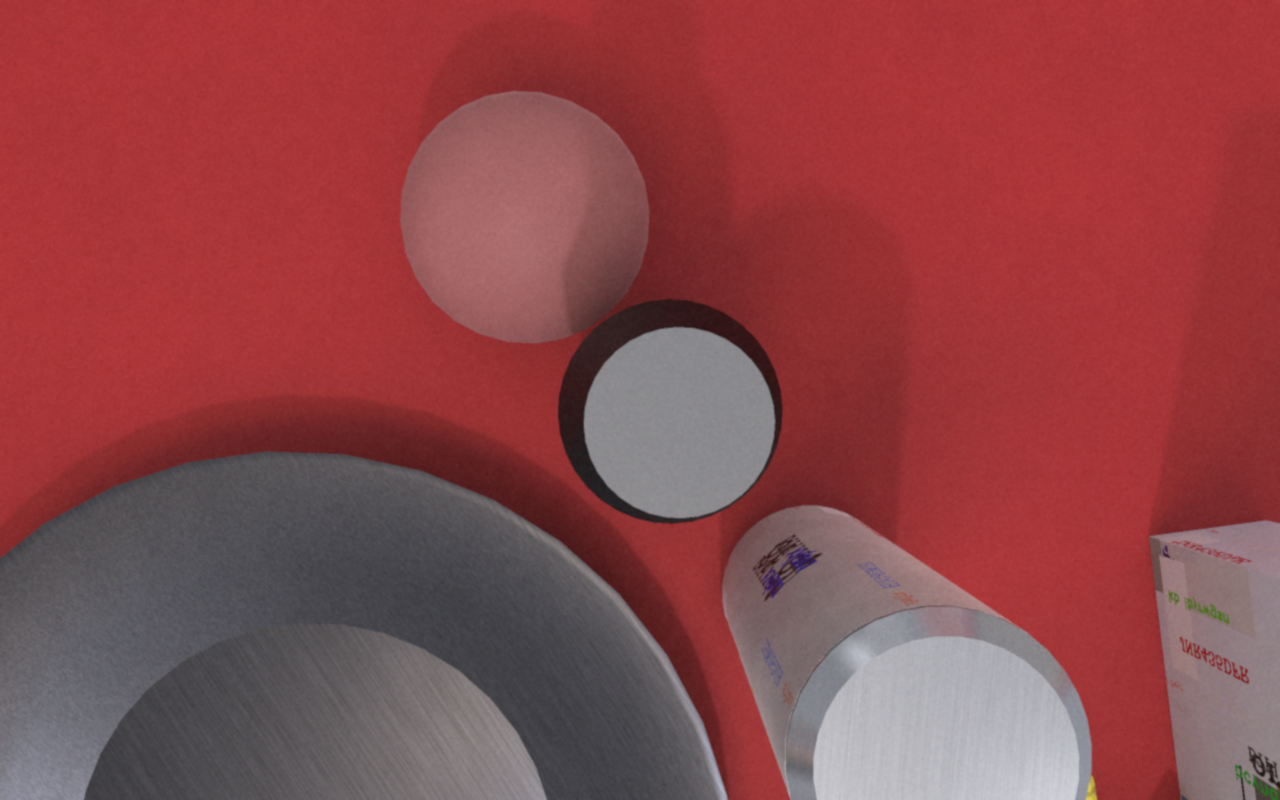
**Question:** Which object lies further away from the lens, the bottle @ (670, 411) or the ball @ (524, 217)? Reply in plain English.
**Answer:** The farther one is the ball.

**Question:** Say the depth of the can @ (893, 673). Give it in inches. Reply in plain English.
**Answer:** 6.3 inches from the camera.

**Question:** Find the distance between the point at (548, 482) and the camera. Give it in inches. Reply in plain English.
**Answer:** That's 11.5 inches.

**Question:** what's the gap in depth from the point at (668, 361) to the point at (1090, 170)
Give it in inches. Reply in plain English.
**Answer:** Something like 5.6 inches.

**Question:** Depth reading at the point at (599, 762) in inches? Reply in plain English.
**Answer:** Around 11.2 inches.

